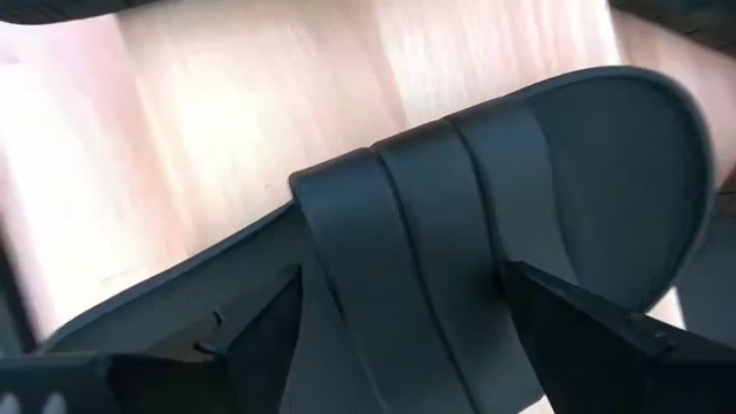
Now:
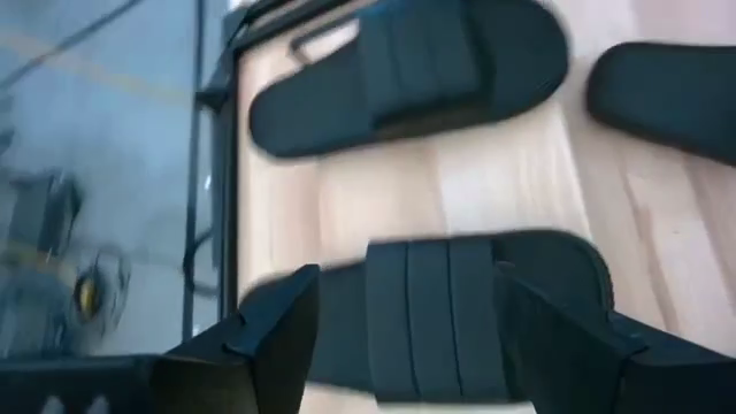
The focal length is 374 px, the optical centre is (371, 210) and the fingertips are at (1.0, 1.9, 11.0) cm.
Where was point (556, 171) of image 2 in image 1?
[575, 13]
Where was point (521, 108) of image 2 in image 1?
out of view
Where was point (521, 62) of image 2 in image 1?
out of view
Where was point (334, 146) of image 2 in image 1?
out of view
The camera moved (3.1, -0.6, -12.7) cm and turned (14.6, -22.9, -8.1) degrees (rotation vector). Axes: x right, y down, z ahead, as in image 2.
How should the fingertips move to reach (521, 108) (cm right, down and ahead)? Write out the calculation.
Same point in image 1: out of view, so can't triangulate
Depth ~ 24.3 cm
Right of the camera = (x - centre x) * depth / focal length = (521 - 371) * 24.3 / 374 = 9.7 cm
Down from the camera = (y - centre y) * depth / focal length = (108 - 210) * 24.3 / 374 = -6.6 cm
Offset = (right, down, depth) - fingertips = (9.7, -6.6, 24.3) - (1.0, 1.9, 11.0) = (8.7, -8.5, 13.3) cm
Is that point where the fingertips would close? no
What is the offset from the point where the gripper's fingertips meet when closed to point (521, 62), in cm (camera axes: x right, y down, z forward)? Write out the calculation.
Same point in image 1: out of view, so can't triangulate
Depth ~ 24.5 cm
Right of the camera = (x - centre x) * depth / focal length = (521 - 371) * 24.5 / 374 = 9.8 cm
Down from the camera = (y - centre y) * depth / focal length = (62 - 210) * 24.5 / 374 = -9.7 cm
Offset = (right, down, depth) - fingertips = (9.8, -9.7, 24.5) - (1.0, 1.9, 11.0) = (8.8, -11.6, 13.5) cm
Is that point where the fingertips would close? no
